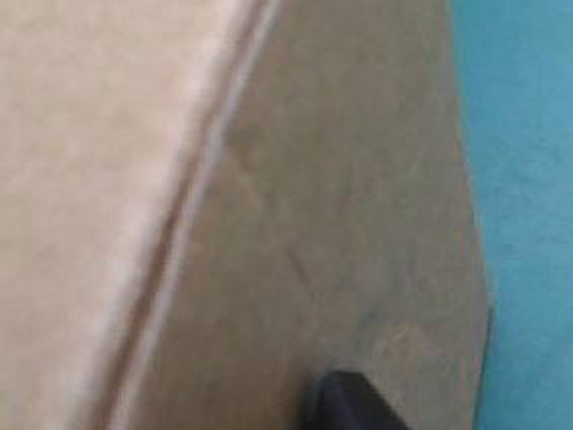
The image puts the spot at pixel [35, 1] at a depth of 3 inches.
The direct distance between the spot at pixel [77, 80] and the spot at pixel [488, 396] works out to 8 inches.
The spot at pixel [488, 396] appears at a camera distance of 10 inches.
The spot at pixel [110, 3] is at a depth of 3 inches.
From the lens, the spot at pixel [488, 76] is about 11 inches away.
